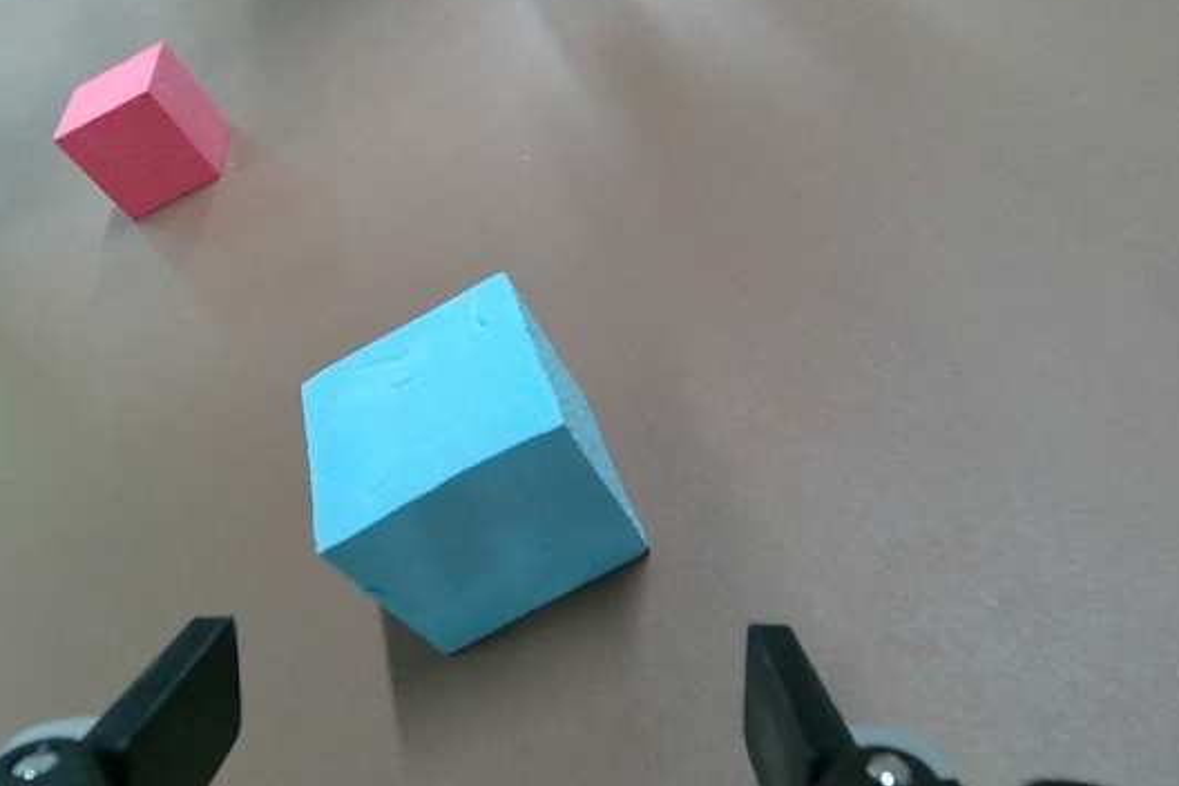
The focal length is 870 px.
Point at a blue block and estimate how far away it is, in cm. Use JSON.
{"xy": [470, 496], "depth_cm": 19.1}
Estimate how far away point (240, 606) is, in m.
0.267
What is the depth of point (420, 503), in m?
0.188
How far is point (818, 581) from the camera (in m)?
0.203
